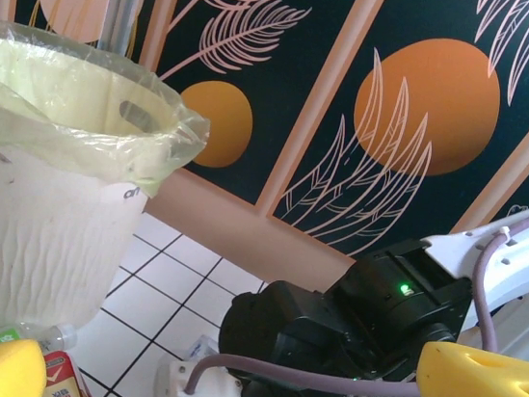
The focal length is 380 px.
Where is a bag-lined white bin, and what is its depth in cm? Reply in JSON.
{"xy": [52, 136], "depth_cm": 31.9}
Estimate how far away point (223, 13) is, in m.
0.71
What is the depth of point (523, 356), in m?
0.39
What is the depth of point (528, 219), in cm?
29.7
